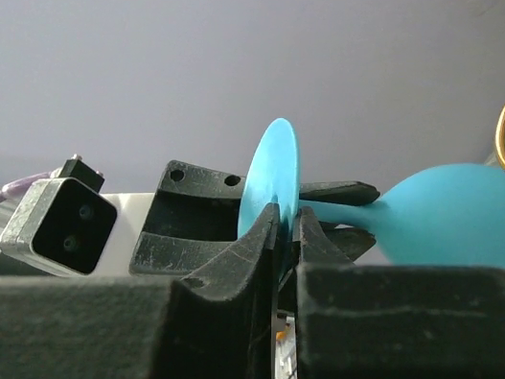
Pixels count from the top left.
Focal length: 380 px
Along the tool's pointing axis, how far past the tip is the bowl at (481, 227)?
~0.009 m.
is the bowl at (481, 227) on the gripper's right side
Yep.
